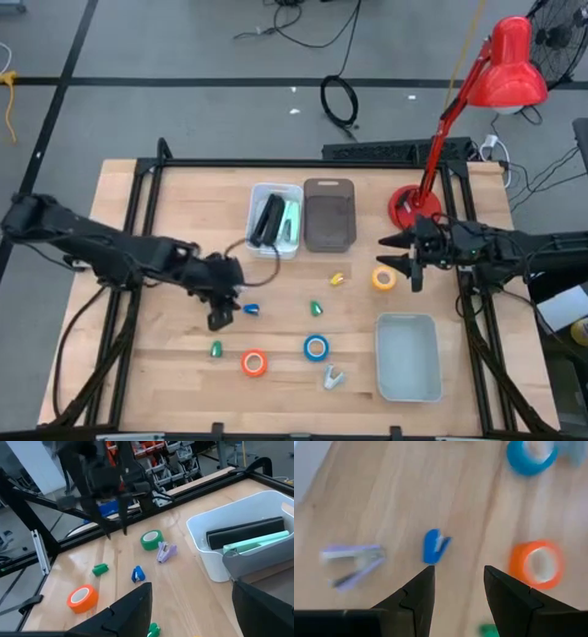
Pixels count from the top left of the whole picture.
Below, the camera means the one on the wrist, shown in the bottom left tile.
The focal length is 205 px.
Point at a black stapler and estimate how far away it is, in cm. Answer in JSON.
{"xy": [245, 532], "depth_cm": 39.7}
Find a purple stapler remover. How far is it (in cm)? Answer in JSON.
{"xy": [166, 552], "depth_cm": 47.9}
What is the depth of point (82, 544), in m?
0.71
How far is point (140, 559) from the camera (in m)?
0.52
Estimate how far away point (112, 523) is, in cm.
68.9
